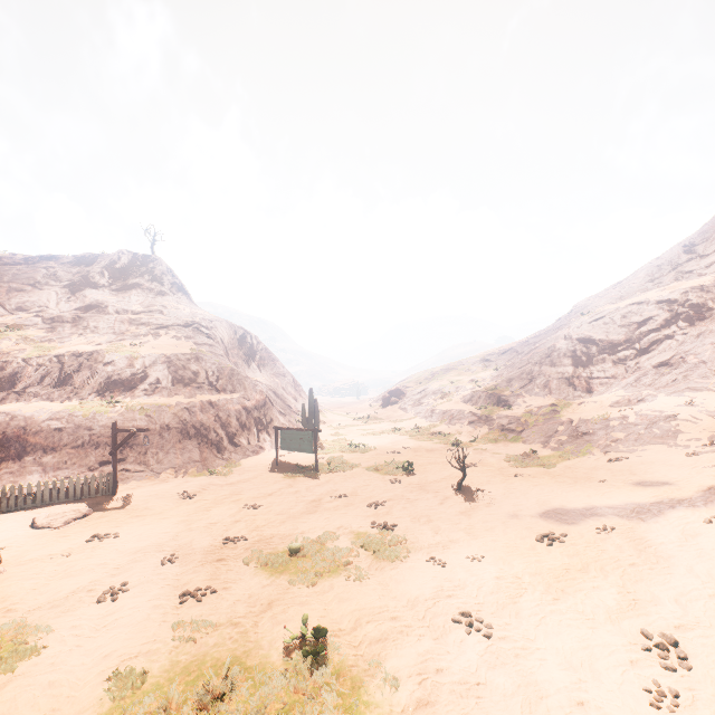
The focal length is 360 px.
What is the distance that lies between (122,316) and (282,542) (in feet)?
96.4

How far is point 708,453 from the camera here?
44.1 ft

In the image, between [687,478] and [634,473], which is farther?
[634,473]

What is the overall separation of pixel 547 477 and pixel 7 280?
48833 mm

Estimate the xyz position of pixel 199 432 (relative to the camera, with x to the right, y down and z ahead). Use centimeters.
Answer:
(-887, 423, 2006)

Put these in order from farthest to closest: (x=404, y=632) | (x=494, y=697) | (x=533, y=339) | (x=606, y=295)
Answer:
(x=533, y=339)
(x=606, y=295)
(x=404, y=632)
(x=494, y=697)

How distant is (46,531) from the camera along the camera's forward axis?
11.8 m

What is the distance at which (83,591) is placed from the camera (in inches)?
325

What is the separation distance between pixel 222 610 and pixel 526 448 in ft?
62.4

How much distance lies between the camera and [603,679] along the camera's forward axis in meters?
5.50

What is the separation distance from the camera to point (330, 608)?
7.37 m

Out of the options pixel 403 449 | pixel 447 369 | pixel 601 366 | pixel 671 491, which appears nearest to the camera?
pixel 671 491

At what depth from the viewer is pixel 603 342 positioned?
1120 inches

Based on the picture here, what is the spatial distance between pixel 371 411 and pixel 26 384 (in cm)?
3652

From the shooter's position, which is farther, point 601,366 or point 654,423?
point 601,366

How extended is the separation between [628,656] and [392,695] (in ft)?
13.0

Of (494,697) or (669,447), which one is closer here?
(494,697)

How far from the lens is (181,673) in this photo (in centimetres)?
586

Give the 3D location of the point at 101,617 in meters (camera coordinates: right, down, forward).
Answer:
(-5.24, 5.30, 7.30)

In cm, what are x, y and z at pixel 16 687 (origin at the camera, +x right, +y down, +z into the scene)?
(-542, 524, 568)

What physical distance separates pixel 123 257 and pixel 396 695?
50.2 m

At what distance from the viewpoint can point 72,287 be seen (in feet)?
120

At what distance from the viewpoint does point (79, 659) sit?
6.22 metres
